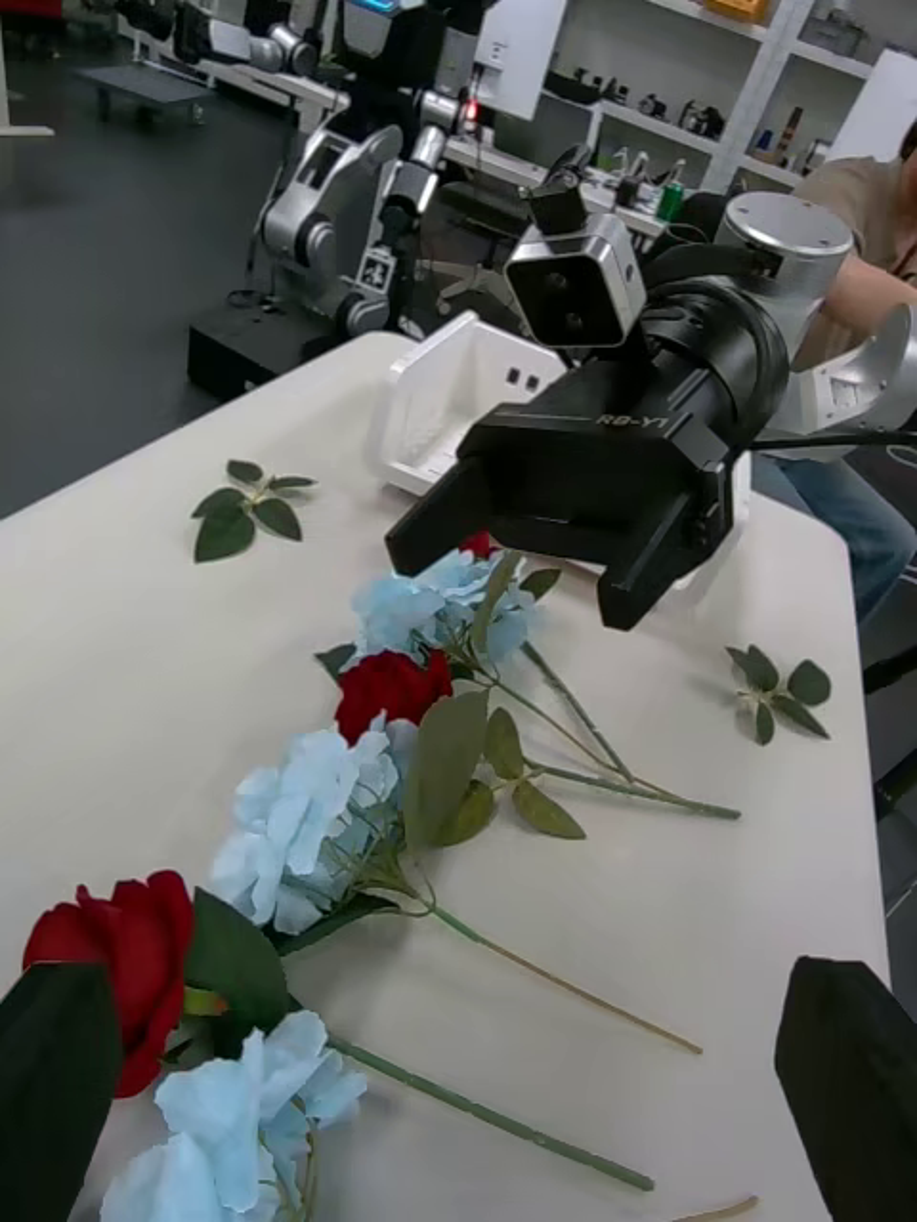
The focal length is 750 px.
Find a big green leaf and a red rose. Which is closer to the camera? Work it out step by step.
Big green leaf: pixel (447, 749), depth ≈ 46.2 cm
Red rose: pixel (144, 940), depth ≈ 32.0 cm
Compare the depths: 32.0 < 46.2
Answer: red rose
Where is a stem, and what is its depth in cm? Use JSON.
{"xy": [447, 919], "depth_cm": 43.9}
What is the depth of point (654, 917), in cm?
48.1
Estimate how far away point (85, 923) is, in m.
0.32
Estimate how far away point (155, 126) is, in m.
4.52
